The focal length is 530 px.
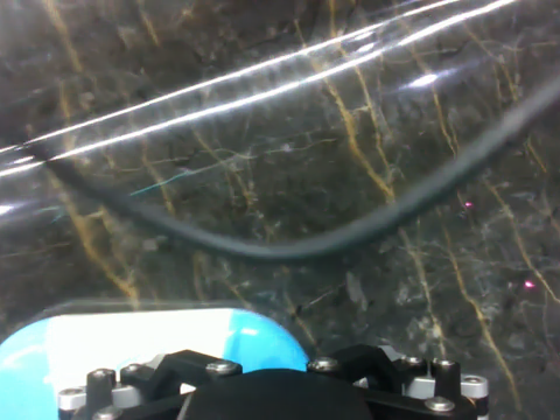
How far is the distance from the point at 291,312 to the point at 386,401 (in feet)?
0.55

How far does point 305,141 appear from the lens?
26.9 cm

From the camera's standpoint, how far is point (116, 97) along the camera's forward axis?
0.27 m

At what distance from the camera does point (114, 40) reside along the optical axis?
26.3 centimetres

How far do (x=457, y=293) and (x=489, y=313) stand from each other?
20 millimetres

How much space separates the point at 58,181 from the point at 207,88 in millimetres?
89

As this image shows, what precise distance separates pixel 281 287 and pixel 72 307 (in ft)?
0.36

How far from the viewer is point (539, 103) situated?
0.890 ft

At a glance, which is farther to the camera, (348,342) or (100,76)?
(348,342)

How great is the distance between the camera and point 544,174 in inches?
10.88

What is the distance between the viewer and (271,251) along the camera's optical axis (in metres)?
0.28

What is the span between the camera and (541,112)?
0.892 ft

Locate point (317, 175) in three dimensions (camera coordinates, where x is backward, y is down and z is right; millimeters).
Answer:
(-271, -18, 20)

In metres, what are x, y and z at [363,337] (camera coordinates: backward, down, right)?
(-0.286, 0.069, 0.045)

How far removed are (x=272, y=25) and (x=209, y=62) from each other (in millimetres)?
37

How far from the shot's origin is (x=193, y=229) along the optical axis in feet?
0.90

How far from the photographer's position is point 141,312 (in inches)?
11.01

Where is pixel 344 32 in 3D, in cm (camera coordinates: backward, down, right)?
(-26.5, -9.0, 3.3)

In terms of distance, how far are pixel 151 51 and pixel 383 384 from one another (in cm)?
19.6
